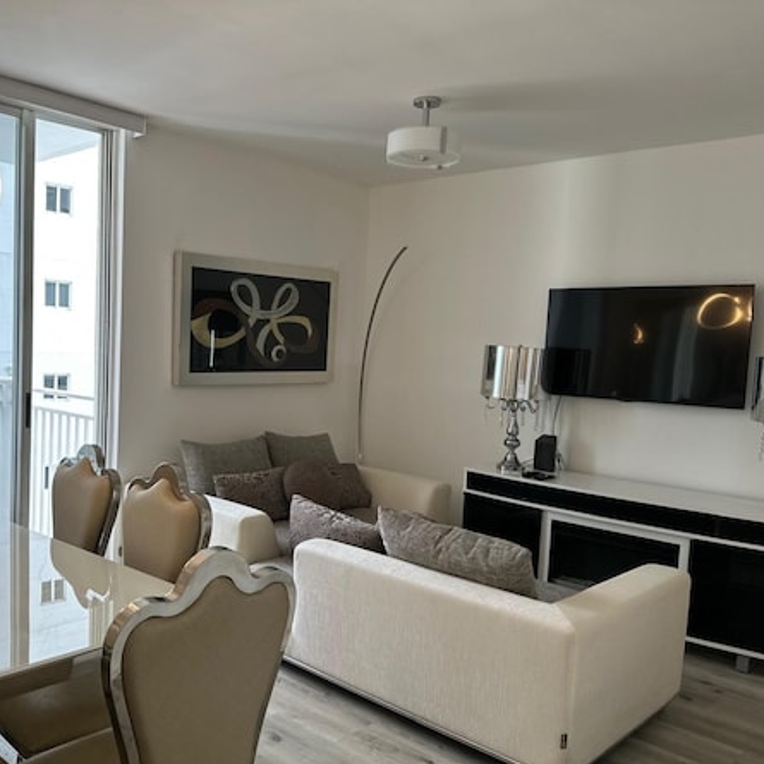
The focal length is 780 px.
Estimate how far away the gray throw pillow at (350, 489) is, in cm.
463.3
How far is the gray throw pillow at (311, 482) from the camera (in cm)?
441.0
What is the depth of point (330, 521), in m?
3.223
